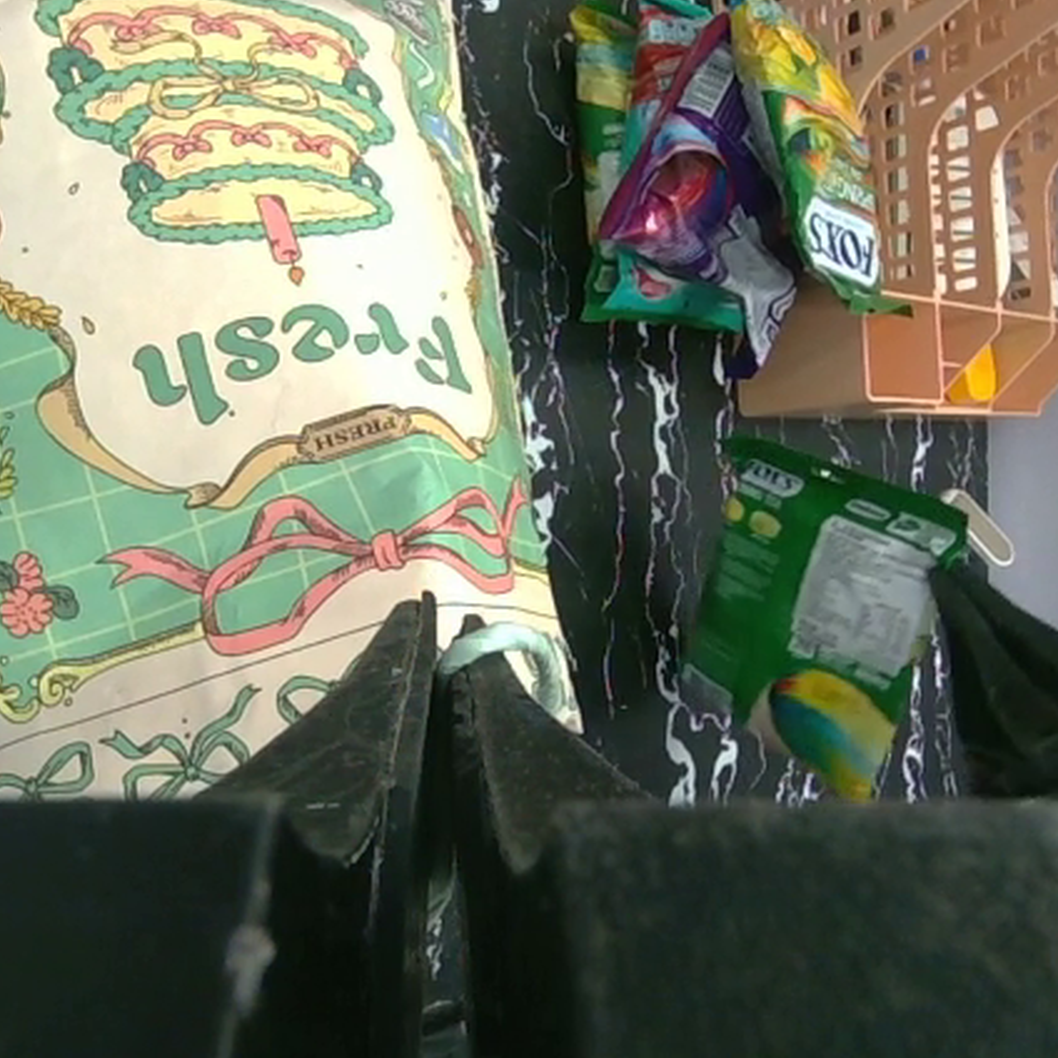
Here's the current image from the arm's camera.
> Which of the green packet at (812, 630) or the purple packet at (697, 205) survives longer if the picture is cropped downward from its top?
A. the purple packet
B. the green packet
B. the green packet
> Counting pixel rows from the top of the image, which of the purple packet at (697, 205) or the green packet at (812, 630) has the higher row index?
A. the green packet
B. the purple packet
A. the green packet
